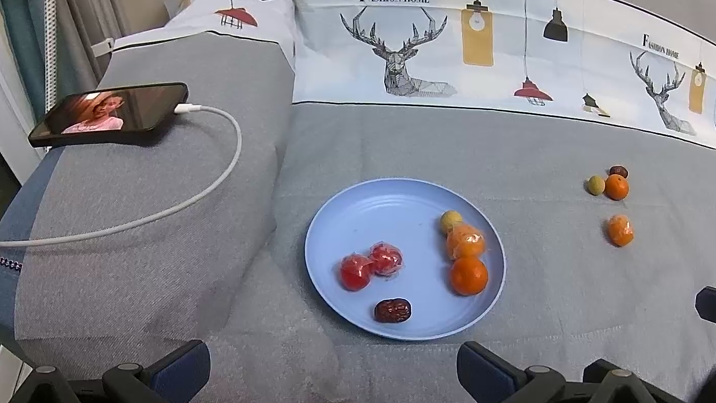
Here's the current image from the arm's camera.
How wide does the blue plate at <347, 222> measure? A rough figure will do. Spell it out.

twenty centimetres

Nearer to camera: the dark date at <392, 311>, or the blue plate at <347, 222>?

the dark date

Identify whichever of the pillow at <143, 196> and the bed at <551, 269> lies farther from the camera.

the bed

depth from camera for the phone at <109, 114>
A rough figure will do. Spell it out.

twenty-eight centimetres

